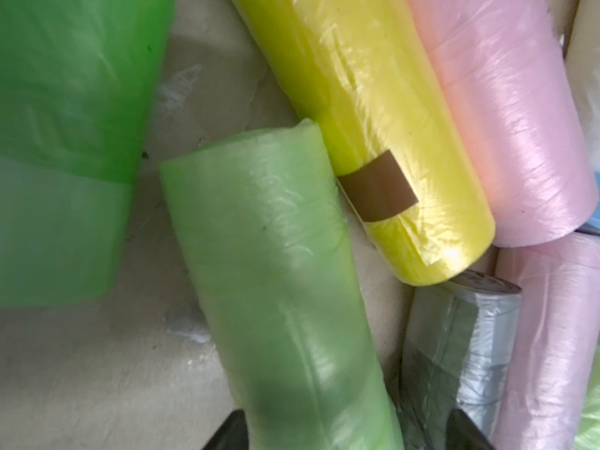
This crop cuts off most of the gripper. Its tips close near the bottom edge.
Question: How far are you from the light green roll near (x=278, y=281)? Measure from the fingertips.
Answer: about 43 millimeters

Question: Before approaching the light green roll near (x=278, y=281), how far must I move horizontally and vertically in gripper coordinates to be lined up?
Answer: 18 millimeters left, 38 millimeters up

